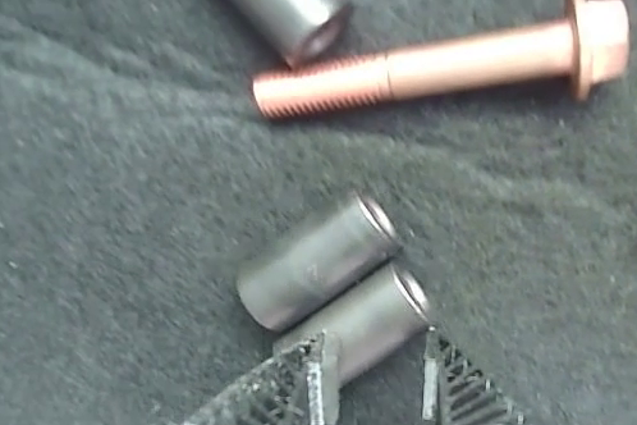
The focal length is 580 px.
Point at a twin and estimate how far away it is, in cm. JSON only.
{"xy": [314, 266], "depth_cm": 13.9}
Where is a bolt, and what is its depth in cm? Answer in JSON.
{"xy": [453, 62], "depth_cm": 13.0}
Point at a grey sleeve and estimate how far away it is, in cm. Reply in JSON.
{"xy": [357, 325], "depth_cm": 13.9}
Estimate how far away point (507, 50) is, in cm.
12.7
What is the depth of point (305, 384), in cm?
11.3
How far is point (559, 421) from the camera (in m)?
0.15
